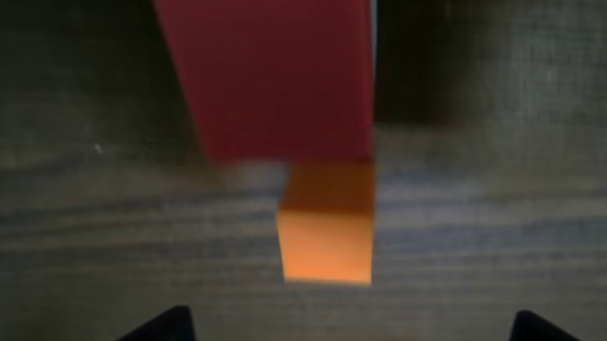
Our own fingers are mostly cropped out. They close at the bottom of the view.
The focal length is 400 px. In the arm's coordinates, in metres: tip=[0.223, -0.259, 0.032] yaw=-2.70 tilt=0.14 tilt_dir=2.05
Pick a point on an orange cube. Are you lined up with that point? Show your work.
Orange cube: at (326, 237)
Where the gripper would land: (351, 282)
Error right in the image ≈ -0.006 m
Error up in the image ≈ 0.016 m
Image right, in the arm's axes = (cos(yaw), sin(yaw)) = (cos(-2.70), sin(-2.70)) = (-0.904, -0.427)
Image up, in the arm's axes = (-sin(yaw), cos(yaw)) = (0.427, -0.904)
Move = error right * image right + error up * image up = -0.006 * (-0.904, -0.427) + 0.016 * (0.427, -0.904) = (0.012, -0.012) m
Target = tip + move = (0.223, -0.259) + (0.012, -0.012) = (0.235, -0.271) m
Distance to move = sqrt(0.012^2 + (-0.012)^2) = 0.017 m
Lined up (within 0.02 m)? 0.017 < 0.02, so yes
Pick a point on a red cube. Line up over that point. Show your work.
Red cube: at (276, 64)
Where the gripper would land: (351, 282)
Error right in the image ≈ -0.006 m
Error up in the image ≈ 0.068 m
Image right, in the arm's axes = (cos(yaw), sin(yaw)) = (cos(-2.70), sin(-2.70)) = (-0.904, -0.427)
Image up, in the arm's axes = (-sin(yaw), cos(yaw)) = (0.427, -0.904)
Move = error right * image right + error up * image up = -0.006 * (-0.904, -0.427) + 0.068 * (0.427, -0.904) = (0.034, -0.059) m
Target = tip + move = (0.223, -0.259) + (0.034, -0.059) = (0.257, -0.318) m
Distance to move = sqrt(0.034^2 + (-0.059)^2) = 0.068 m
Lined up before the move (within 0.02 m)? 0.068 >= 0.02, so no
